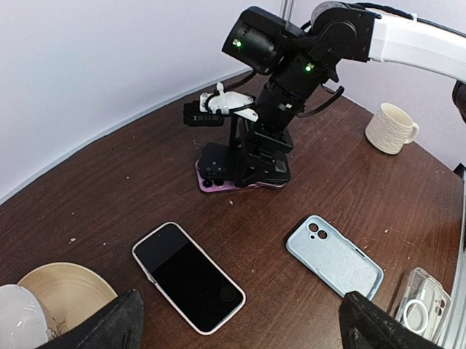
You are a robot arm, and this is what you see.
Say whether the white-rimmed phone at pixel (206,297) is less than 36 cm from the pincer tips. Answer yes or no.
yes

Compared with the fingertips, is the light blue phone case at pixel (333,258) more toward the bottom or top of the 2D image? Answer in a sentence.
The light blue phone case at pixel (333,258) is closer to the top edge than the fingertips.

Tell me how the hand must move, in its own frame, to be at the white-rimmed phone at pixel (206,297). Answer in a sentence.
Using the gripper's own axes, the move from the fingertips to the white-rimmed phone at pixel (206,297) is 4.2 cm to the left, 15.1 cm down and 12.6 cm forward.

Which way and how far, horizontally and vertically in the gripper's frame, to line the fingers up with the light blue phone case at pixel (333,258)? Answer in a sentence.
Shift 13.5 cm to the right and 15.0 cm down.

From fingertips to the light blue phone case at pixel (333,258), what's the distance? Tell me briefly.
27.8 cm away.

